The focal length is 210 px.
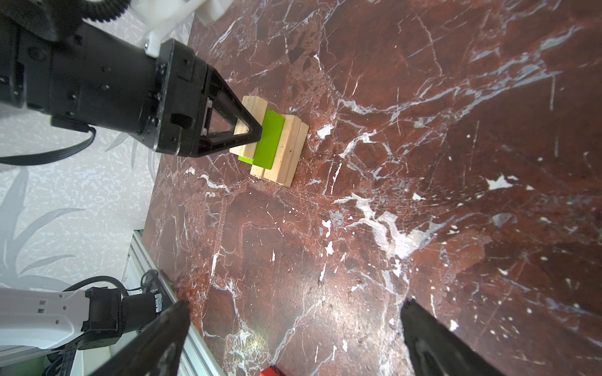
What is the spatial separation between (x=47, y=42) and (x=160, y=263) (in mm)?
502

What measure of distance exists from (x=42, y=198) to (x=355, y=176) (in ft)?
2.504

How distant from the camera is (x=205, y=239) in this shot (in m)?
0.387

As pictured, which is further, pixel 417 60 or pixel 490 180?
pixel 417 60

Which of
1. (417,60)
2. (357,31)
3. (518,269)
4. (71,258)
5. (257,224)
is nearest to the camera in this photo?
(518,269)

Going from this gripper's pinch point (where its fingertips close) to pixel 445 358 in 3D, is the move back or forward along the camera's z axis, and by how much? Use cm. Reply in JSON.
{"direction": "back", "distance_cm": 2.7}

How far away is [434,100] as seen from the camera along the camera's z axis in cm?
17.8

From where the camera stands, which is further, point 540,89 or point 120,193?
point 120,193

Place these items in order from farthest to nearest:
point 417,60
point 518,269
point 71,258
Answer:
point 71,258, point 417,60, point 518,269

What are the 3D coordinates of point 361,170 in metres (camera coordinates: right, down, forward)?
(0.068, -0.018, 0.212)

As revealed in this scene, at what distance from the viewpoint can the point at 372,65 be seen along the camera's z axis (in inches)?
8.66

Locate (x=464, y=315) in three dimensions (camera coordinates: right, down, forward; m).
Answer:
(0.120, 0.082, 0.147)

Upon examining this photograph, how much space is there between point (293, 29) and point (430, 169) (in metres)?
0.269

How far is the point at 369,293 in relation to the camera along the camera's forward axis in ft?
0.624

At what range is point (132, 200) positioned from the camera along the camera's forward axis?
2.169 ft

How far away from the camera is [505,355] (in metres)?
0.132

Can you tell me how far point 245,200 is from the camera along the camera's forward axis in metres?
0.327

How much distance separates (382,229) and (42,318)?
45.0 cm

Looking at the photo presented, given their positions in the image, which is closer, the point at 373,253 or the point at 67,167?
the point at 373,253

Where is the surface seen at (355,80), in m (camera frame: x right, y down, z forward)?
(0.068, -0.111, 0.230)

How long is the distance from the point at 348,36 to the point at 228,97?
16.5 cm

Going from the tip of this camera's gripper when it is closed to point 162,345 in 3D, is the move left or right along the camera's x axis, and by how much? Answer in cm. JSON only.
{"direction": "left", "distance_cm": 4.5}

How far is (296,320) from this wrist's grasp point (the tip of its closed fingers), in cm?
16.6

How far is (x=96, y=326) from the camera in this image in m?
0.341

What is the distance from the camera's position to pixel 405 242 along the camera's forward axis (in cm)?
17.7

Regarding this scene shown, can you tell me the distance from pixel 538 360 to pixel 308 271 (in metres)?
0.170

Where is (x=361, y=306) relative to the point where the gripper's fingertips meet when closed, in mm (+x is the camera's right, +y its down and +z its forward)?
(63, 50, 99)
